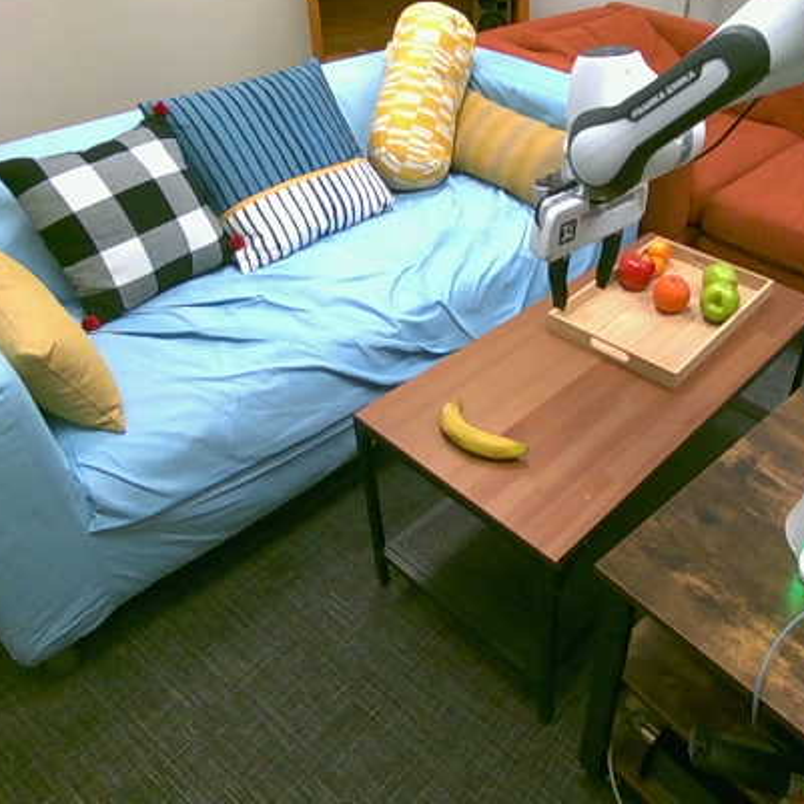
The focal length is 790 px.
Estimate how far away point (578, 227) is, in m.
1.036
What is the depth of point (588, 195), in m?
1.008
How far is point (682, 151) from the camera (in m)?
0.908
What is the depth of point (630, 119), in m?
0.823
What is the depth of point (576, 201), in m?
1.012
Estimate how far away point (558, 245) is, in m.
1.022
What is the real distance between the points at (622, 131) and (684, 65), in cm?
9.4
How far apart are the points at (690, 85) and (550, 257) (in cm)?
31.5
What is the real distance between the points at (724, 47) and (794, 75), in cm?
7.4
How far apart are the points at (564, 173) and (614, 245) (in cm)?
15.9
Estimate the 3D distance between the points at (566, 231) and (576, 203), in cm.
3.8
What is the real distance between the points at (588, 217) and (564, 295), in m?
0.116
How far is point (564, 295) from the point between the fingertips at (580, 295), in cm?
5.6
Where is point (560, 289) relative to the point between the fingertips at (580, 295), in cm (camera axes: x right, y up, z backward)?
-3.2, 0.6, 5.6
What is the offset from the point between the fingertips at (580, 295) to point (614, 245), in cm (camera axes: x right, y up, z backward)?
4.7, 7.1, 1.8
